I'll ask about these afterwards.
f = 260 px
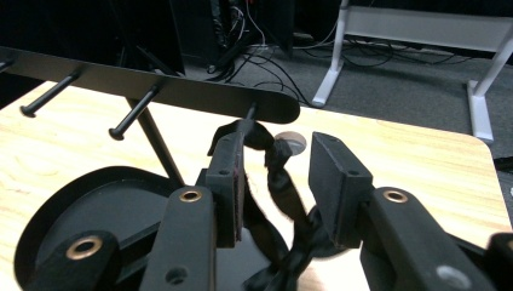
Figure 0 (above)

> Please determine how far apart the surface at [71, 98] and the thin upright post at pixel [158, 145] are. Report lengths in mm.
Approx. 398 millimetres
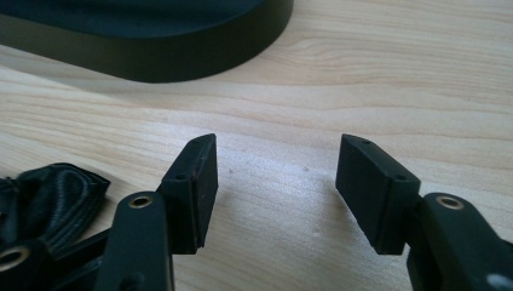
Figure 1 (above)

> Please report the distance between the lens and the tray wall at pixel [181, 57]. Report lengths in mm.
Approx. 131 millimetres
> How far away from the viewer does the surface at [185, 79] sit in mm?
Approx. 145 millimetres
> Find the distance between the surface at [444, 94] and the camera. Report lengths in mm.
Approx. 136 millimetres
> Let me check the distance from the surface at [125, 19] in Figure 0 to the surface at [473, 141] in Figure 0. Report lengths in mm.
Approx. 1483 millimetres
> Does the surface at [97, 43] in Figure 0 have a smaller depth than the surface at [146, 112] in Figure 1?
No
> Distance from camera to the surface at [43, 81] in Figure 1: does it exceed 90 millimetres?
Yes
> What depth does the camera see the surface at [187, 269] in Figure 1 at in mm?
Approx. 99 millimetres
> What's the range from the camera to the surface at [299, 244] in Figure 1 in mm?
Approx. 102 millimetres
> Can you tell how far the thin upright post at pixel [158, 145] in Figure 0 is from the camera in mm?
Approx. 227 millimetres
